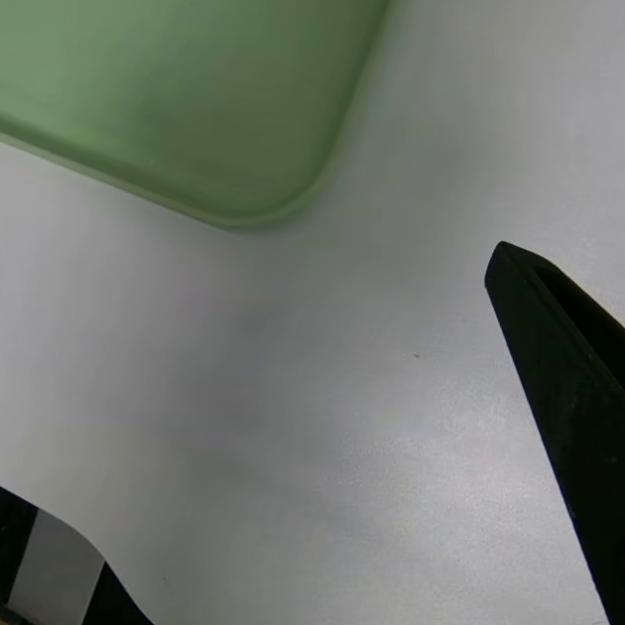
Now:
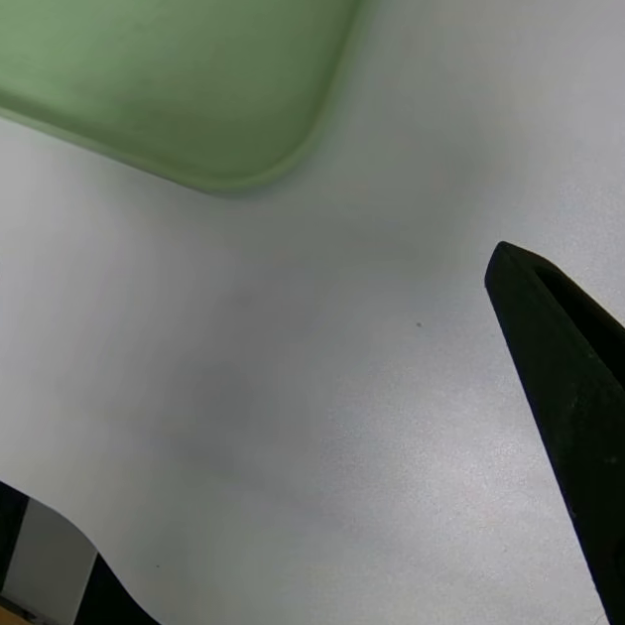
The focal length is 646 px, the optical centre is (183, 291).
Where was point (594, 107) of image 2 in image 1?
[578, 157]
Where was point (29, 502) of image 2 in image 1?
[37, 514]
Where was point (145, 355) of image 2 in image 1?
[156, 377]
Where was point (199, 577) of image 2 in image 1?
[204, 590]
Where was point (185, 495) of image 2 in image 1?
[191, 511]
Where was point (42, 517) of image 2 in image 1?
[50, 529]
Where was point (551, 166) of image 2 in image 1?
[538, 209]
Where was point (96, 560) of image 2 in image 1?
[103, 569]
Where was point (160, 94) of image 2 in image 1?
[175, 134]
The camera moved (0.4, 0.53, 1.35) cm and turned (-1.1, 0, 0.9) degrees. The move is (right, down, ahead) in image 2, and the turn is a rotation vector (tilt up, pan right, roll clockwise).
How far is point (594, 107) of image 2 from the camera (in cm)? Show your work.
In image 1: (578, 157)
Lens distortion: small
With the camera's turn undone = (578, 157) rotated by (1.1, 0, -0.9) degrees = (577, 138)
Parallax in y = 138 - 107 = 31 px
Pixels from centre = 138 - 291 = -153 px
Depth = (focal length · move down - pixels from centre · move ahead) / parallax = (646 · 0.53 - (-153) · 1.35) / 31 = (342.38 - (-206.55)) / 31 = 548.93 / 31 = 17.7 cm
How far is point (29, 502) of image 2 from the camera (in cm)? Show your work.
In image 1: (37, 514)
Lens distortion: small
With the camera's turn undone = (37, 514) rotated by (1.1, 0, -0.9) degrees = (41, 502)
Parallax in x = 41 - 29 = 12 px
Pixels from centre = 41 - 183 = -142 px
Depth = (focal length · move right - pixels from centre · move ahead) / parallax = (646 · 0.4 - (-142) · 1.35) / 12 = (258.4 - (-191.7)) / 12 = 450.1 / 12 = 37.5 cm
